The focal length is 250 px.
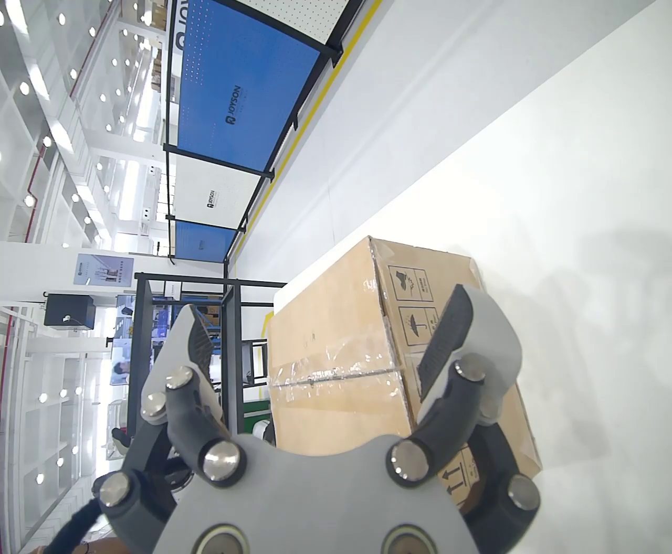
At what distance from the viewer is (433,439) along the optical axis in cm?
6.1

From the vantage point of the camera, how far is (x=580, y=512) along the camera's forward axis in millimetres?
197

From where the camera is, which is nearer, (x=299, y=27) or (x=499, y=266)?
(x=499, y=266)

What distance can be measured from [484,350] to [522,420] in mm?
251

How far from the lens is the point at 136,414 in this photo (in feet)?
2.58

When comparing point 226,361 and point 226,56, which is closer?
point 226,361

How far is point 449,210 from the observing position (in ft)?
1.09

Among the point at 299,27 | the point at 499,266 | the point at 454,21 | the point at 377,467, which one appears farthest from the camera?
the point at 299,27

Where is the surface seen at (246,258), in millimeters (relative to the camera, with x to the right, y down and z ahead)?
(-1154, -273, 3600)

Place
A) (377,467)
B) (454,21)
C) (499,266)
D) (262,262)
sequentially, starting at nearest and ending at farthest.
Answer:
(377,467)
(499,266)
(454,21)
(262,262)

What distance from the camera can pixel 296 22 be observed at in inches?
64.65

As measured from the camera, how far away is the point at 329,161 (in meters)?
1.86

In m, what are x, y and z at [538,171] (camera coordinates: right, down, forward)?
(0.217, -0.111, 0.241)

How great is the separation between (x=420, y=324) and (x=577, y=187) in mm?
196

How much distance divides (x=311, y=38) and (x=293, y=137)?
2.948 ft

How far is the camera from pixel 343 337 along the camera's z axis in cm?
26.4

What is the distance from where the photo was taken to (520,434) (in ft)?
0.77

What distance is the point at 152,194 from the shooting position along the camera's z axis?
449.6 centimetres

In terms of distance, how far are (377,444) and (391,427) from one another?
168mm

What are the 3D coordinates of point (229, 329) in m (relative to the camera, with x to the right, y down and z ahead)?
(-0.415, 0.215, 1.073)

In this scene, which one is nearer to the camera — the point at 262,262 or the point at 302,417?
the point at 302,417

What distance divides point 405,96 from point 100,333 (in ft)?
16.09

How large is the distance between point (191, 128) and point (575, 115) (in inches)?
117.00
